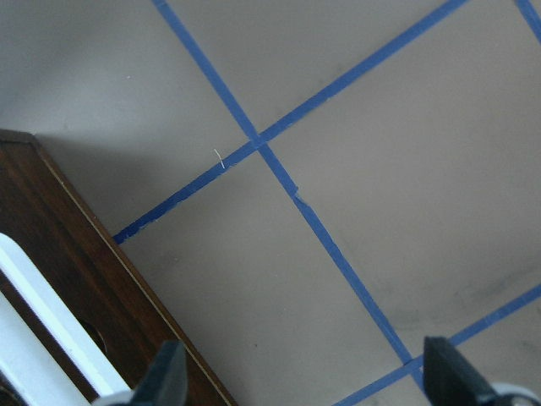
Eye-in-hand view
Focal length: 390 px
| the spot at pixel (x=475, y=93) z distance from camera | 324 mm. |
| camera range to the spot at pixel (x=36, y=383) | 199 mm. |
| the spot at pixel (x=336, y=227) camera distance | 345 mm. |
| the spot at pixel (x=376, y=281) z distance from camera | 348 mm. |
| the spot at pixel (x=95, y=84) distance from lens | 345 mm. |
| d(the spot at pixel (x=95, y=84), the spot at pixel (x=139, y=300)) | 194 mm. |
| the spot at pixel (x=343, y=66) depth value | 328 mm. |
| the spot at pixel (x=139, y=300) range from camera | 336 mm. |
